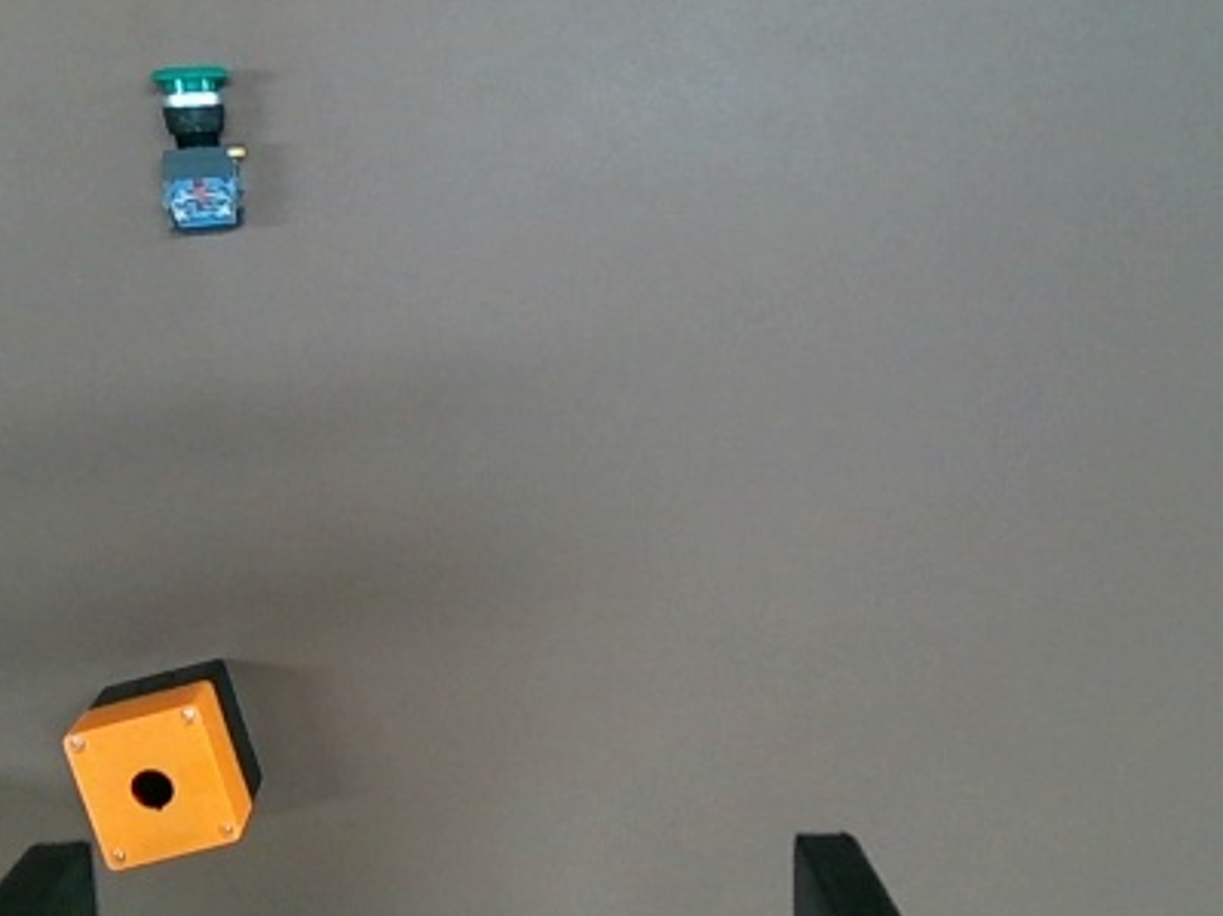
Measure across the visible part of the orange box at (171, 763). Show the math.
Physical size ≈ 9.0 cm
Opposite edges: (81, 793), (250, 739)
Size in pixels = √((250 − 81)² + (793 − 739)²) = 177 px
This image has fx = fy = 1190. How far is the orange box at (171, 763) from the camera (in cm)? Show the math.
Distance = focal length × physical size ÷ size in pixels = 1190 × 9.0 ÷ 177 = 60.5 cm
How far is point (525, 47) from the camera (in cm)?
60.2
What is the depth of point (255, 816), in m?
0.678
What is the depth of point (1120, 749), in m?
0.684
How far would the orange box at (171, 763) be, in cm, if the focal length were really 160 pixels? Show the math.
Distance = focal length × physical size ÷ size in pixels = 160 × 9.0 ÷ 177 = 8.1 cm
